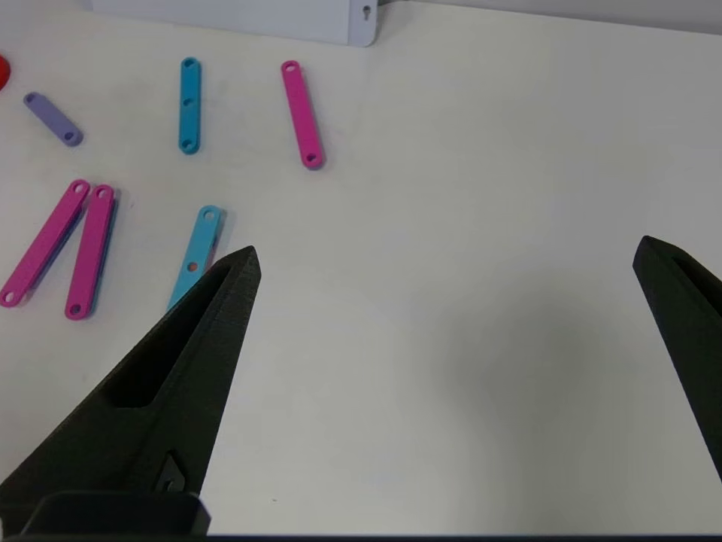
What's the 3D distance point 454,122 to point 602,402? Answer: 28.7 cm.
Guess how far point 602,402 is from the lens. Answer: 35.6 cm.
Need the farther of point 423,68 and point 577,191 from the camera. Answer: Point 423,68.
